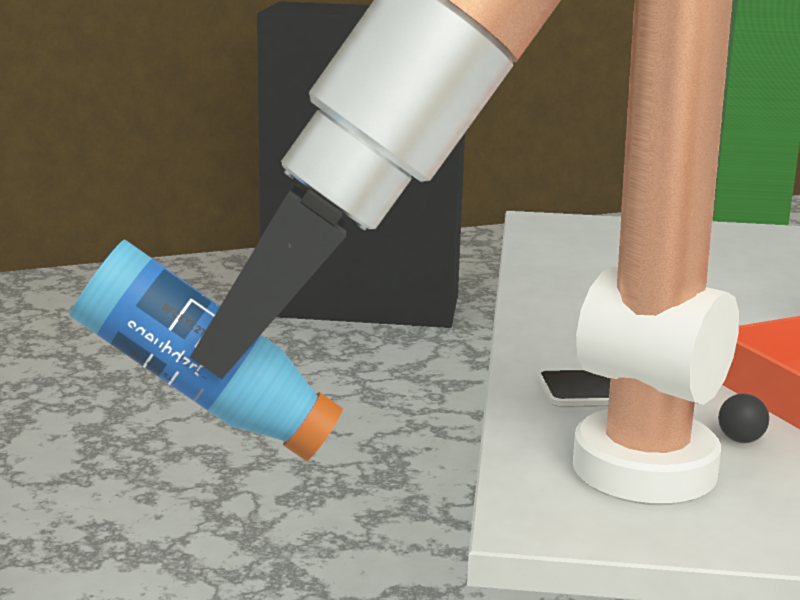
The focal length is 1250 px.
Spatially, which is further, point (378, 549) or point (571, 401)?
point (378, 549)

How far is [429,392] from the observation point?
3.26 meters

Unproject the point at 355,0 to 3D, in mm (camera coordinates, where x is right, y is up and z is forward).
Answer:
(-153, 1026, 4274)

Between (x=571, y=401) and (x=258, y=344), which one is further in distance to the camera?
(x=571, y=401)

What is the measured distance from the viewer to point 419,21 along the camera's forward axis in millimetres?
525

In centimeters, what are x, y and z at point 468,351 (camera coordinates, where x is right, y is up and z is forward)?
(19.4, -14.6, 353.7)

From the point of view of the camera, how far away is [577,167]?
483.8 centimetres

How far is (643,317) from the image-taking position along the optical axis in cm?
94.5

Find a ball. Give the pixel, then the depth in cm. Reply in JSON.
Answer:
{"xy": [743, 418], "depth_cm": 105.7}

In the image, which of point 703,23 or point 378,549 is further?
point 378,549

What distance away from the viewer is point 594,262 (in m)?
1.56

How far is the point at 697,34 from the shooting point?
861 mm

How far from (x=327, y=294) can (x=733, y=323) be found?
2.78m

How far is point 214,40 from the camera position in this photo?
13.547 ft

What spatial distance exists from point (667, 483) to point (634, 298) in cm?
14.6

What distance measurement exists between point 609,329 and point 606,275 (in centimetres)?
4.8

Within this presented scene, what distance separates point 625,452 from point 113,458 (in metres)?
2.08

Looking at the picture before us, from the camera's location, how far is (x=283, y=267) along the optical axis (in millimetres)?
528
